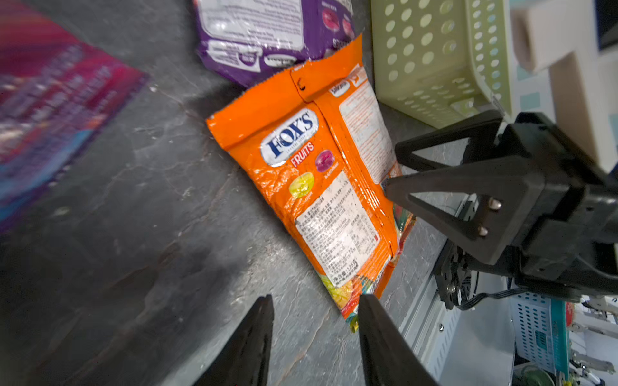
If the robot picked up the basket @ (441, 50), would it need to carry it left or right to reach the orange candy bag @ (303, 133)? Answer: left
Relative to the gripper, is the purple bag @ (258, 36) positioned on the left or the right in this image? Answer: left
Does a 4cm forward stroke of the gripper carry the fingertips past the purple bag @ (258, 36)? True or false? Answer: false
